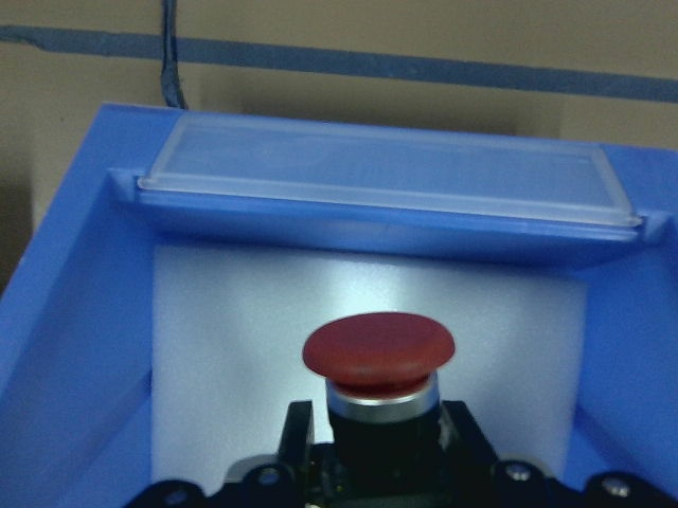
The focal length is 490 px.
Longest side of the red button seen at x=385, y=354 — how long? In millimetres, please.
Somewhere around 41 mm.
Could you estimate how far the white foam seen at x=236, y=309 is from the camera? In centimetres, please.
About 19.8 cm.
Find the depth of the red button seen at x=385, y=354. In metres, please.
Maybe 0.127 m.
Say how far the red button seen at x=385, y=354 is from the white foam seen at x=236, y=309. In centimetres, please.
About 8.9 cm, straight-line.
